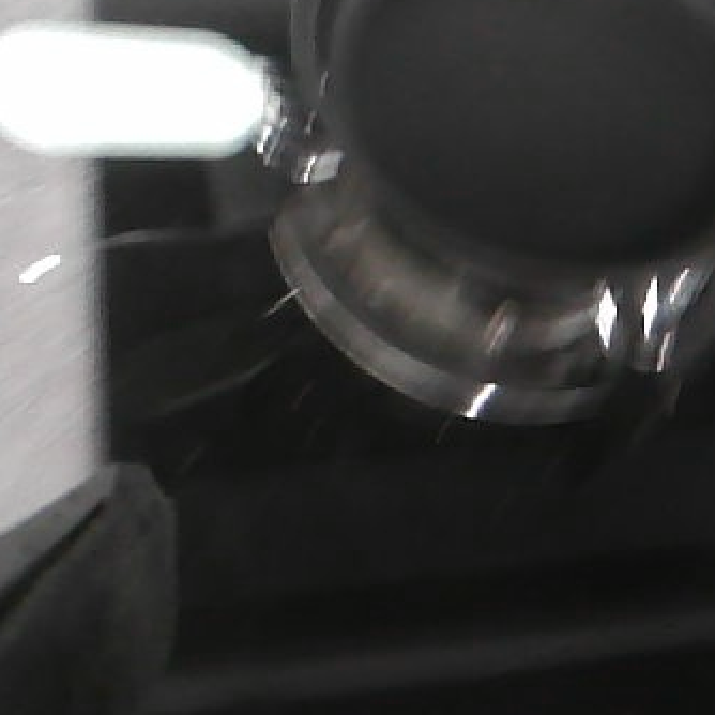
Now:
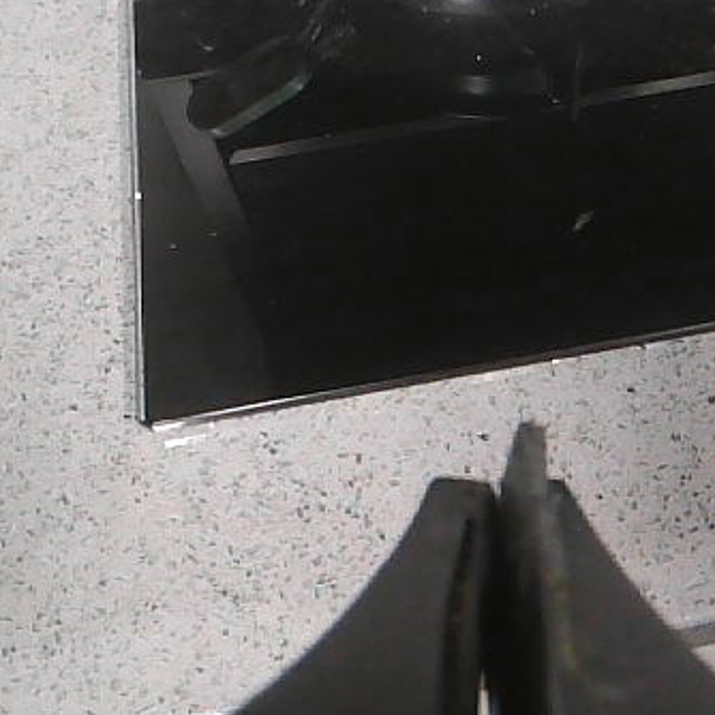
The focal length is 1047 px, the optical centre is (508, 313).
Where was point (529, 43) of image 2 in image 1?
[568, 475]
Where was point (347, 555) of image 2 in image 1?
out of view
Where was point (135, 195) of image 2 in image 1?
hidden
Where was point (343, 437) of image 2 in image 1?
out of view
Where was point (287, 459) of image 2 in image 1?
out of view
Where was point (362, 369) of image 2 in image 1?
out of view
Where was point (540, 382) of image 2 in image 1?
out of view
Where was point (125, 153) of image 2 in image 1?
hidden
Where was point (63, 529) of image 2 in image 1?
out of view
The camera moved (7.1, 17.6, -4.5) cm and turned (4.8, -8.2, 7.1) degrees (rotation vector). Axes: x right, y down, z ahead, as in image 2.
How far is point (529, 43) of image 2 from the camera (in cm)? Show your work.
In image 1: (568, 475)
Lens distortion: small
Without the rotation = (568, 475) rotated by (-4.8, 8.2, -7.1) degrees = (749, 552)
Shift in y = 552 - 43 = 509 px
Pixels from centre = 552 - 313 = 239 px
Depth = (focal length · move down - pixels from centre · move ahead) / shift = (1047 · 17.6 - 239 · (-4.5)) / 509 = (18427.2 - (-1075.5)) / 509 = 19502.7 / 509 = 38.3 cm
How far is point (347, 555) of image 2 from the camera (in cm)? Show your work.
In image 1: out of view, so can't triangulate
Depth ≈ 29.8 cm
